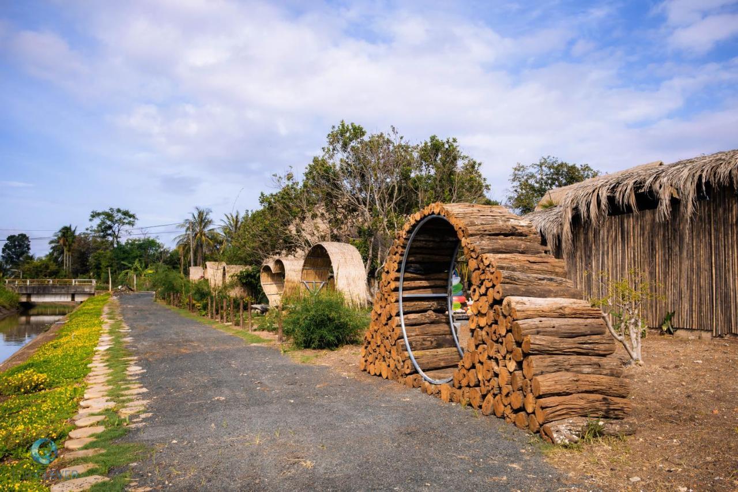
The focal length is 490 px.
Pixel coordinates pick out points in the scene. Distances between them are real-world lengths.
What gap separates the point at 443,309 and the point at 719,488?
4.52m

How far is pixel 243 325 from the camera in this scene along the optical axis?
1483 cm

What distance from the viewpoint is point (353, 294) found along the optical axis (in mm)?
12820

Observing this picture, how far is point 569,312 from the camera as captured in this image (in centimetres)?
479

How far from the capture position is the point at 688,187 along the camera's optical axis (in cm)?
786

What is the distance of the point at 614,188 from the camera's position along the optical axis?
9.13 metres

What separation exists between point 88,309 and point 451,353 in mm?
22910

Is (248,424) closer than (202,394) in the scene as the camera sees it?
Yes

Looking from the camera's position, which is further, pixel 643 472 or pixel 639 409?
pixel 639 409

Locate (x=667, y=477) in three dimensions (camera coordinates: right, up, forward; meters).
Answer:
(2.06, -1.60, 3.37)

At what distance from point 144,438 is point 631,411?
4548 millimetres

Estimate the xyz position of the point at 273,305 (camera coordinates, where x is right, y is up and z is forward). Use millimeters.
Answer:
(-3380, -2111, 17188)

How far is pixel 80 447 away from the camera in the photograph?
4273mm

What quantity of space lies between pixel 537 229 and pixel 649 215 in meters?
2.46

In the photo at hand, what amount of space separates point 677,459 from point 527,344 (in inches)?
54.2

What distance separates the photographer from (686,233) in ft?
27.2

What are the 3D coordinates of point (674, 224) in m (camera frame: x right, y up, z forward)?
(5.30, 0.37, 8.46)

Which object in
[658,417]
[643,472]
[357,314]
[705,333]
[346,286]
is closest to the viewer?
[643,472]

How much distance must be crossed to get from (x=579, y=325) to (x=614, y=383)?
1.94ft

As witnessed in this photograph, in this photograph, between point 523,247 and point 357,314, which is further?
point 357,314

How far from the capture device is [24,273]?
51.9 m

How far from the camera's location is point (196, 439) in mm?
4465

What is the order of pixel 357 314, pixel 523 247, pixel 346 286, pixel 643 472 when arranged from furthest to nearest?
pixel 346 286
pixel 357 314
pixel 523 247
pixel 643 472
